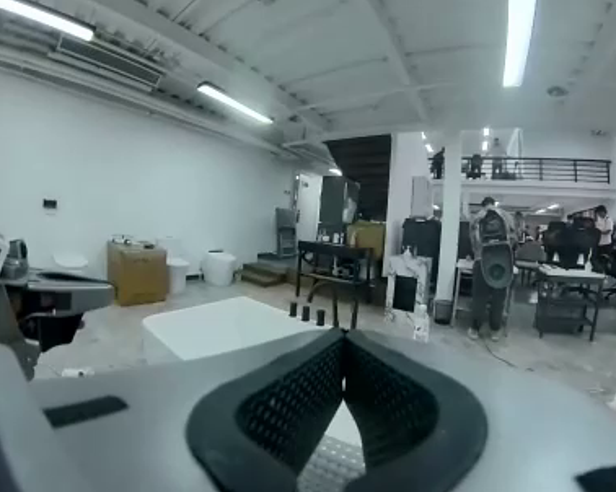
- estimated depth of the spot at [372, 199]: 4.72 m.
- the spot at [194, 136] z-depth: 3.71 m.
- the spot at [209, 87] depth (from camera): 2.34 m.
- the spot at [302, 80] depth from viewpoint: 2.61 m.
